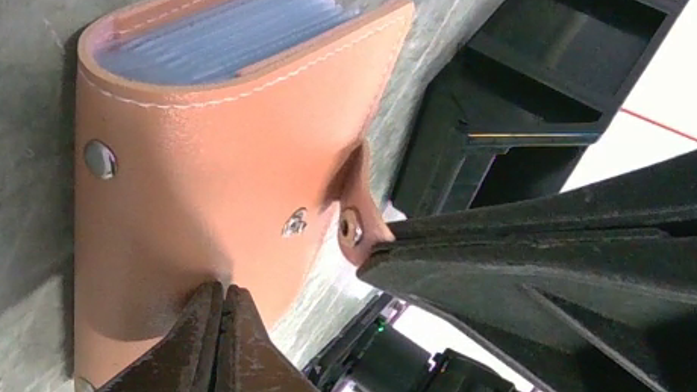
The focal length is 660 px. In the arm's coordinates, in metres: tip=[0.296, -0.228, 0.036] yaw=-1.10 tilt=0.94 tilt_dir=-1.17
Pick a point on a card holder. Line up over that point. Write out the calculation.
Card holder: at (220, 162)
Where the gripper would land: (135, 236)
Offset right in the picture ~ 0.002 m
Offset up in the picture ~ 0.045 m
Picture right, in the arm's axes = (cos(yaw), sin(yaw)) = (cos(-1.10), sin(-1.10)) = (0.454, -0.891)
Picture up, in the arm's axes = (-sin(yaw), cos(yaw)) = (0.891, 0.454)
Move = offset right * picture right + offset up * picture up = 0.002 * (0.454, -0.891) + 0.045 * (0.891, 0.454) = (0.041, 0.019) m
Goal = tip + move = (0.296, -0.228) + (0.041, 0.019) = (0.337, -0.209) m
Length of the move = sqrt(0.041**2 + 0.019**2) = 0.045 m
Lined up to begin with (within 0.02 m)? 0.045 >= 0.02, so no
